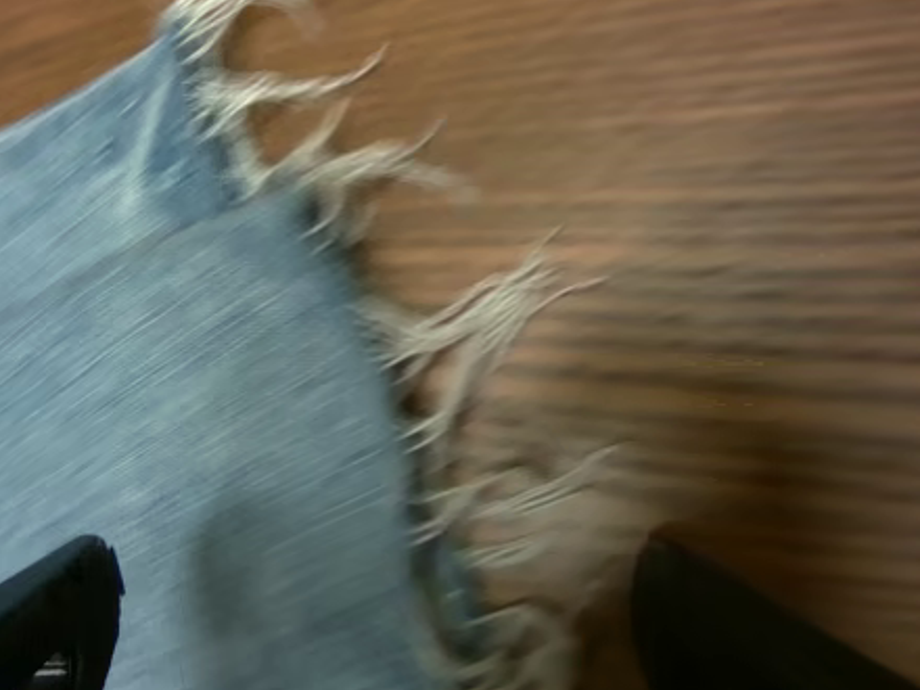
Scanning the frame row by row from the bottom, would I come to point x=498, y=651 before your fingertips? Yes.
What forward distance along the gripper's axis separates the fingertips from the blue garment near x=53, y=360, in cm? Around 6.0 cm to go.
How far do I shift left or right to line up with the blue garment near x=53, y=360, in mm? It comes to 71 mm left.
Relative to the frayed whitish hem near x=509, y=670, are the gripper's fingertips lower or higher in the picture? The gripper's fingertips are higher in the picture.
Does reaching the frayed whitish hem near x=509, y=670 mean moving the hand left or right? Right!
